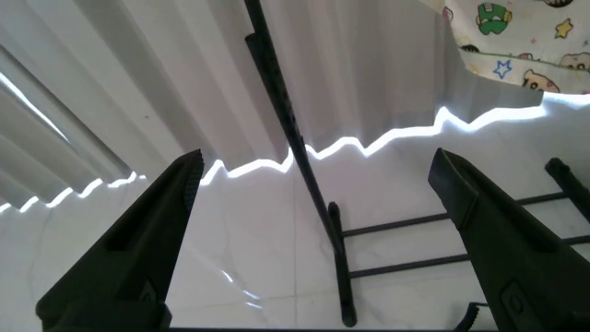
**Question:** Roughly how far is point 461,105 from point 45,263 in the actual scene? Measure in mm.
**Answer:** Approximately 1762 mm.

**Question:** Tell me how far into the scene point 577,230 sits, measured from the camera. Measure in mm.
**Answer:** Approximately 819 mm.

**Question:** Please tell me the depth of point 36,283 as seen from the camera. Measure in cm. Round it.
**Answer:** Approximately 119 cm.

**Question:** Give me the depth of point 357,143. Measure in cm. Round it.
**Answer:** Approximately 122 cm.

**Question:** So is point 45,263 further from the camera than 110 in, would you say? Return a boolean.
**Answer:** False

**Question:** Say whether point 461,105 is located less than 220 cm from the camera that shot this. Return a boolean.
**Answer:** True

